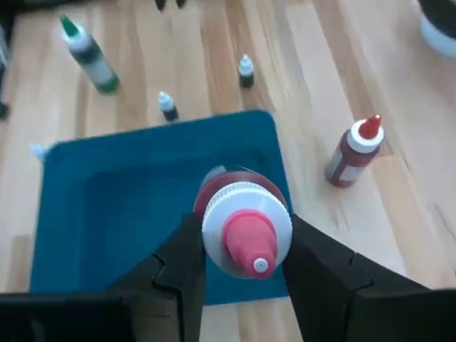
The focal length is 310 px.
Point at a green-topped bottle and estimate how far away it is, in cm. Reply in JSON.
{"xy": [84, 47], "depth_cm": 37.7}
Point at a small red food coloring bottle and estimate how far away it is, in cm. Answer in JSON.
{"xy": [362, 138], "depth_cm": 26.8}
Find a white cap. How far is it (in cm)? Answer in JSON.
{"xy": [246, 66], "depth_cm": 39.2}
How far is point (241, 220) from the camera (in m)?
0.087
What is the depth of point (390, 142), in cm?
36.4
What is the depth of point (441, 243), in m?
0.316
